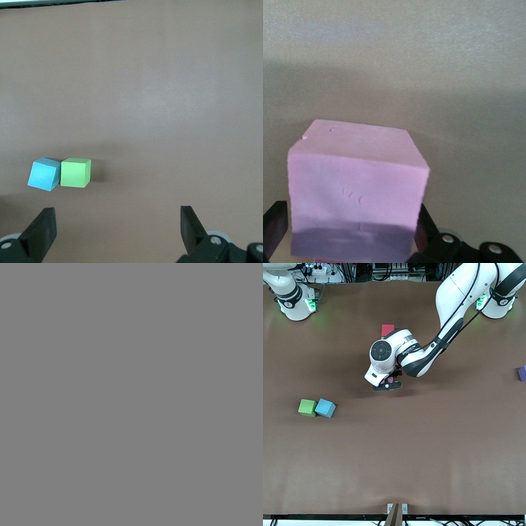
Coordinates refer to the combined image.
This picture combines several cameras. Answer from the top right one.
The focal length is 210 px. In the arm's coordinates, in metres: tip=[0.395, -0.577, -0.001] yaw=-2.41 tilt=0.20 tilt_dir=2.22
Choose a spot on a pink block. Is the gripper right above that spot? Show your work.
Pink block: at (356, 191)
Where the gripper would land: (350, 209)
Error right in the picture: about 0.009 m
Error up in the picture: about 0.052 m
Picture right, in the arm's axes = (cos(yaw), sin(yaw)) = (cos(-2.41), sin(-2.41)) = (-0.744, -0.668)
Picture up, in the arm's axes = (-sin(yaw), cos(yaw)) = (0.668, -0.744)
Move = error right * picture right + error up * picture up = 0.009 * (-0.744, -0.668) + 0.052 * (0.668, -0.744) = (0.028, -0.045) m
New position = tip + move = (0.395, -0.577) + (0.028, -0.045) = (0.423, -0.622) m
Distance to move = sqrt(0.028^2 + (-0.045)^2) = 0.053 m
Lined up (within 0.02 m)? 0.053 >= 0.02, so no
